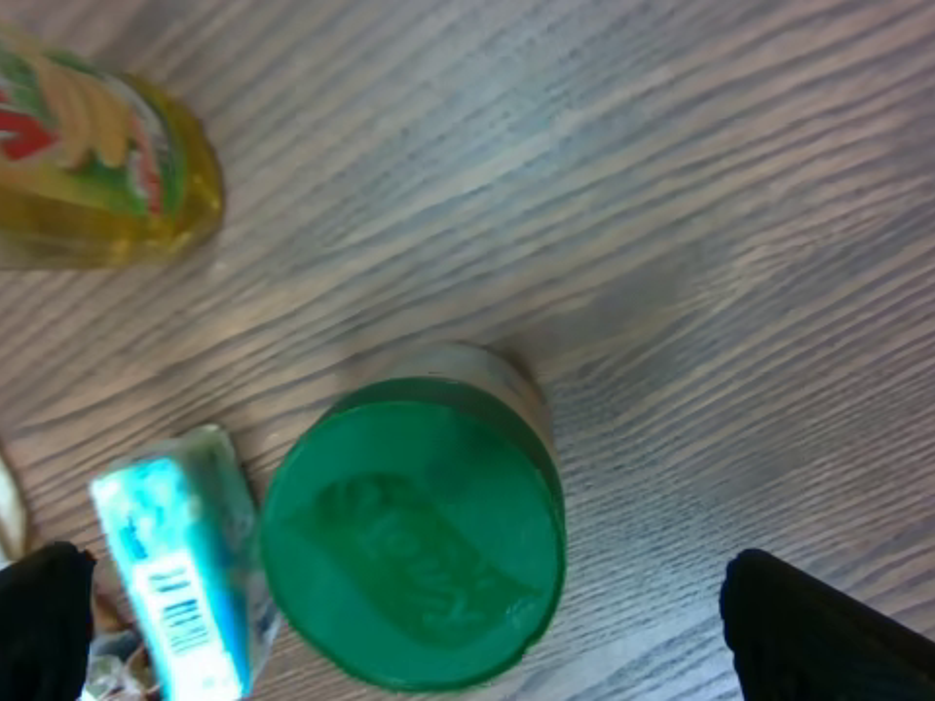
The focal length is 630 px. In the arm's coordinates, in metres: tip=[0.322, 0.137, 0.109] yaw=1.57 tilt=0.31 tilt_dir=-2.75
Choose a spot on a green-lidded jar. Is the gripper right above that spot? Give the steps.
Green-lidded jar: at (413, 532)
Where the gripper would land: (444, 493)
Offset right in the picture: about -0.007 m
Offset up in the picture: about -0.009 m
Picture right, in the arm's axes = (cos(yaw), sin(yaw)) = (cos(1.57), sin(1.57)) = (0.001, 1.000)
Picture up, in the arm's axes = (-sin(yaw), cos(yaw)) = (-1.000, 0.001)
Move = offset right * picture right + offset up * picture up = -0.007 * (0.001, 1.000) + (-0.009) * (-1.000, 0.001) = (0.009, -0.007) m
Target = tip + move = (0.322, 0.137) + (0.009, -0.007) = (0.331, 0.130) m
Distance to move = sqrt(0.009^2 + (-0.007)^2) = 0.011 m
Lined up (within 0.02 m)? 0.011 < 0.02, so yes
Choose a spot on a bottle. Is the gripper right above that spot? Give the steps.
Bottle: at (2, 156)
Where the gripper would land: (444, 493)
Offset right in the picture: about -0.087 m
Offset up in the picture: about 0.067 m
Picture right, in the arm's axes = (cos(yaw), sin(yaw)) = (cos(1.57), sin(1.57)) = (0.001, 1.000)
Picture up, in the arm's axes = (-sin(yaw), cos(yaw)) = (-1.000, 0.001)
Move = offset right * picture right + offset up * picture up = -0.087 * (0.001, 1.000) + 0.067 * (-1.000, 0.001) = (-0.067, -0.087) m
Target = tip + move = (0.322, 0.137) + (-0.067, -0.087) = (0.255, 0.050) m
Distance to move = sqrt((-0.067)^2 + (-0.087)^2) = 0.110 m
Lined up (within 0.02 m)? 0.110 >= 0.02, so no
